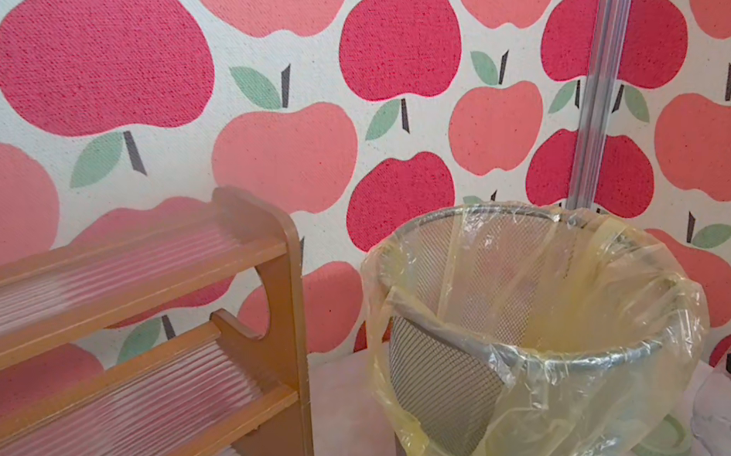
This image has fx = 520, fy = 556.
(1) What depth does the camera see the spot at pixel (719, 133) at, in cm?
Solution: That's 70.6 cm.
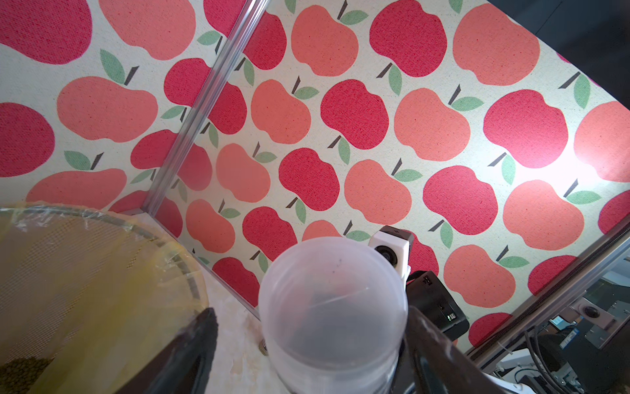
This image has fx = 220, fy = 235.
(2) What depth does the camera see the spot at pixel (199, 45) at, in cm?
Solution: That's 54.6 cm.
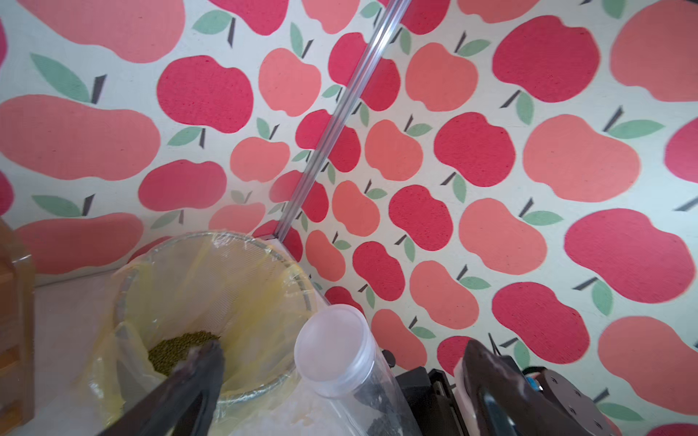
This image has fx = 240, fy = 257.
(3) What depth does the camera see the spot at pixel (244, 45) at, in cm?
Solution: That's 47.6 cm.
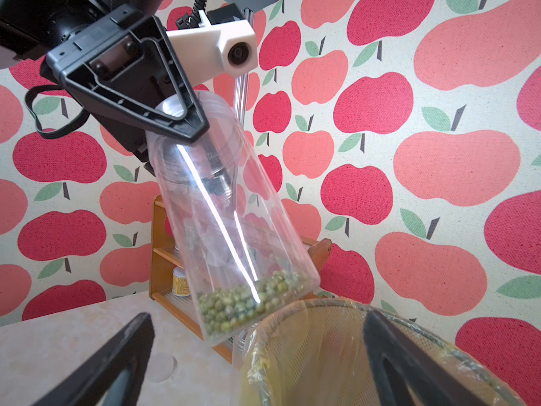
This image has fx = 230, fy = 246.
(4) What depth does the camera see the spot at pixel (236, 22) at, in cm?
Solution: That's 16.7 cm.
